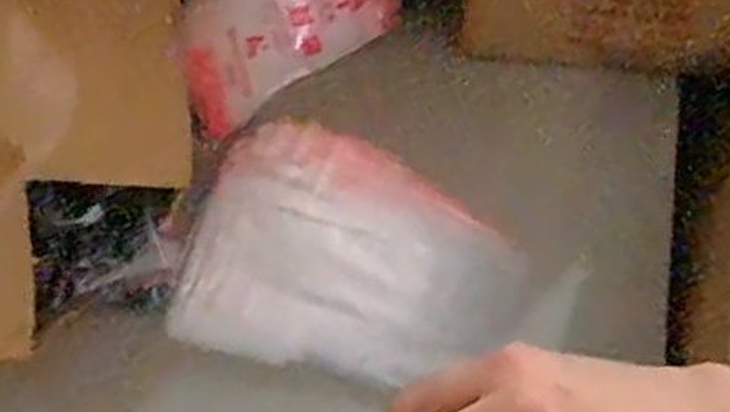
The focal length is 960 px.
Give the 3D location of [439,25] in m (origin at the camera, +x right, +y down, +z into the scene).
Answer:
(0.051, -0.123, 0.654)

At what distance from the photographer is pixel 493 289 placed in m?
0.604

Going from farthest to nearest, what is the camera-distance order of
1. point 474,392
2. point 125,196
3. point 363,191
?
point 363,191 → point 125,196 → point 474,392

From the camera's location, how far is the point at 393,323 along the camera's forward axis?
59.3 centimetres

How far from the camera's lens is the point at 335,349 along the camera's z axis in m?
0.586

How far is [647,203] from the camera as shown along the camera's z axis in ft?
2.144

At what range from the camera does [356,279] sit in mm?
595

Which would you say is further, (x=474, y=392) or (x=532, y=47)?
(x=532, y=47)

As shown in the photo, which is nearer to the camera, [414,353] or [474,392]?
[474,392]

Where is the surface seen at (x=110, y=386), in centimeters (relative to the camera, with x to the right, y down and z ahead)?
(-15.5, 11.0, 58.1)

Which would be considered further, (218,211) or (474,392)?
(218,211)

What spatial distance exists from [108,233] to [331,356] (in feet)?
0.499

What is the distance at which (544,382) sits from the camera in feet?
1.128

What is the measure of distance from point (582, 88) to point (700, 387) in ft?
1.012

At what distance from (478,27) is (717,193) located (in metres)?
0.193

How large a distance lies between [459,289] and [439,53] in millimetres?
170

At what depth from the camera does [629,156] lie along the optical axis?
2.119 ft

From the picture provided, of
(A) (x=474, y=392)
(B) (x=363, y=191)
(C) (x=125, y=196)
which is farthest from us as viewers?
(B) (x=363, y=191)

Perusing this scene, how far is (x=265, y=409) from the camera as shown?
594 millimetres

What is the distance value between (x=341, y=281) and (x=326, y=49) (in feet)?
0.566

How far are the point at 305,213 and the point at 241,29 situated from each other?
14.0cm

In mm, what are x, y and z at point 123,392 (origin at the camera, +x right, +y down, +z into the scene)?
(-147, 114, 582)

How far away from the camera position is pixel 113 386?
0.581 m
